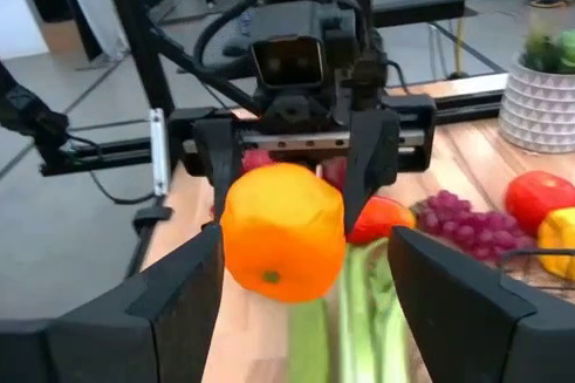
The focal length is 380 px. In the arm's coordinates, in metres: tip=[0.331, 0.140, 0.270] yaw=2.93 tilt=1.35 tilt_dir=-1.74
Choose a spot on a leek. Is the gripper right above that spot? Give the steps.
Leek: at (355, 312)
Going straight down, the gripper lands: below the picture
Offset right in the picture ≈ 0.027 m
Offset up in the picture ≈ 0.155 m
Picture right, in the arm's axes = (cos(yaw), sin(yaw)) = (cos(2.93), sin(2.93)) = (-0.978, 0.210)
Picture up, in the arm's axes = (-sin(yaw), cos(yaw)) = (-0.210, -0.978)
Move = offset right * picture right + offset up * picture up = 0.027 * (-0.978, 0.210) + 0.155 * (-0.210, -0.978) = (-0.059, -0.146) m
Target = tip + move = (0.331, 0.140) + (-0.059, -0.146) = (0.272, -0.006) m
Length of the move = sqrt((-0.059)^2 + (-0.146)^2) = 0.157 m
Lined up (within 0.02 m)? 0.157 >= 0.02, so no
